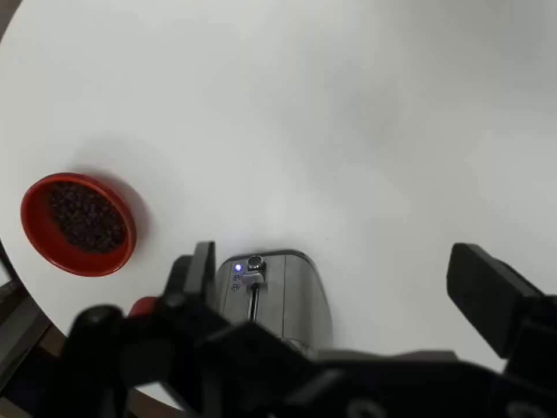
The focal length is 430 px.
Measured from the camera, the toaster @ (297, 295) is 53.9 centimeters away.
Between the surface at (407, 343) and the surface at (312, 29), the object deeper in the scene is the surface at (407, 343).
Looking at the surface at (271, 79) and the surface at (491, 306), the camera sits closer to the surface at (491, 306).
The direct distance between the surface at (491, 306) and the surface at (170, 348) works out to 10.0 centimeters.
